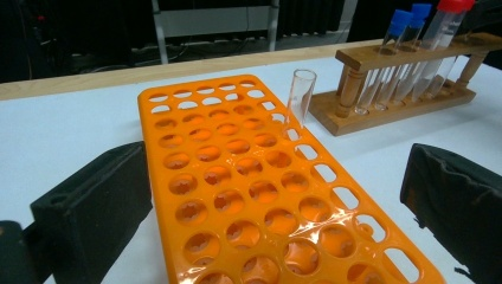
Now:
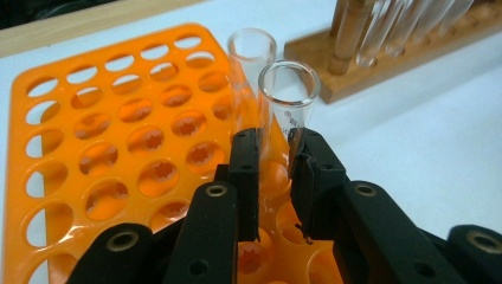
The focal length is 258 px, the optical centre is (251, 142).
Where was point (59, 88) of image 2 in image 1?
[170, 99]
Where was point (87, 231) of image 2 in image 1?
[199, 165]
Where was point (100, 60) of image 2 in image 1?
[193, 88]
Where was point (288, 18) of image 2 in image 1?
hidden
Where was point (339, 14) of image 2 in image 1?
[343, 81]
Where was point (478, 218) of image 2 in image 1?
hidden
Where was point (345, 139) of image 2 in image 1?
[347, 157]
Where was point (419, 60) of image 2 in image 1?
[398, 116]
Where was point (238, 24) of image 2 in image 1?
[270, 83]
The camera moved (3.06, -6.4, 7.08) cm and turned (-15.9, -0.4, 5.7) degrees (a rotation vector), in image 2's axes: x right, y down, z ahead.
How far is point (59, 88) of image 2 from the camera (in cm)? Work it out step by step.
Match in image 1: (170, 99)
Lens distortion: small
With the camera's turn undone = (170, 99) rotated by (15.9, 0.4, -5.7) degrees = (157, 29)
Shift in x = 157 − 59 = 98 px
Pixels from centre = 157 − 251 = -94 px
Depth = (focal length × move right − pixels from centre × move ahead) ÷ shift = (258 × 3.06 − (-94) × 7.08) ÷ 98 = (789.48 − (-665.52)) ÷ 98 = 1455 ÷ 98 = 14.8 cm
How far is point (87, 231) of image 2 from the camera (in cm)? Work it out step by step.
Match in image 1: (199, 165)
Lens distortion: small
With the camera's turn undone = (199, 165) rotated by (15.9, 0.4, -5.7) degrees = (199, 98)
Shift in y = 98 − 231 = -133 px
Pixels from centre = 98 − 142 = -44 px
Depth = (focal length × move down − pixels from centre × move ahead) ÷ shift = (258 × (-6.4) − (-44) × 7.08) ÷ (-133) = (-1651.2 − (-311.52)) ÷ (-133) = -1339.68 ÷ (-133) = 10.1 cm
